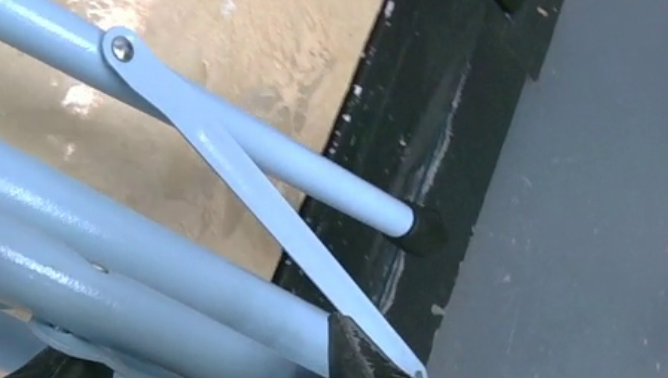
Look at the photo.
How do the point at <478, 51> and the point at <334, 87> compare, which is closer to the camera?
point at <334, 87>
Not the pixel distance, the real one: how far is the point at <188, 219> from the point at <334, 87>? (in millimetres)
92
Depth reading at the point at <188, 219>? (in millimetres)
237
camera distance: the point at <165, 259> less than the point at <497, 167>?
yes
Tell me the depth offset from the point at <162, 88> to the point at <142, 119>. (in millimetres)
83
Next, the distance between the point at <142, 119> and the point at <165, 259>. (in millimetres)
111
